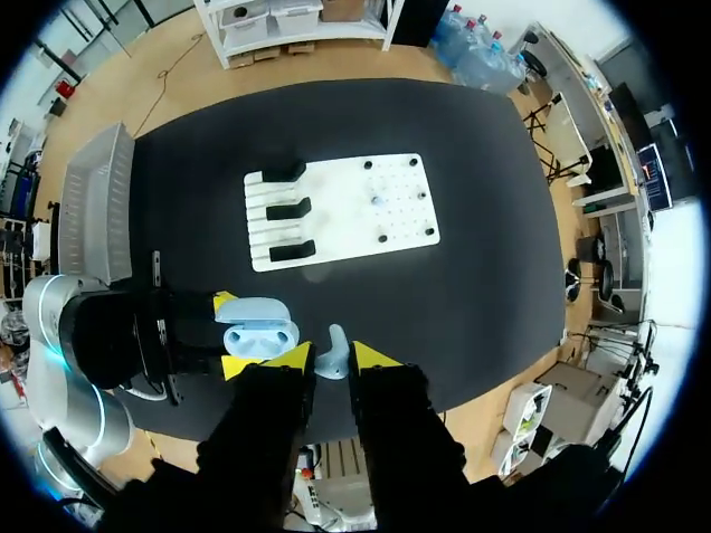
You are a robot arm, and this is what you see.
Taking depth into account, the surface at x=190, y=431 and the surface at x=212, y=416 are 3.8 in apart.
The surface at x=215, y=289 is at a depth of 12.8 in.
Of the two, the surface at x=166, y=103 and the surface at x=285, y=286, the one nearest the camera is the surface at x=285, y=286.
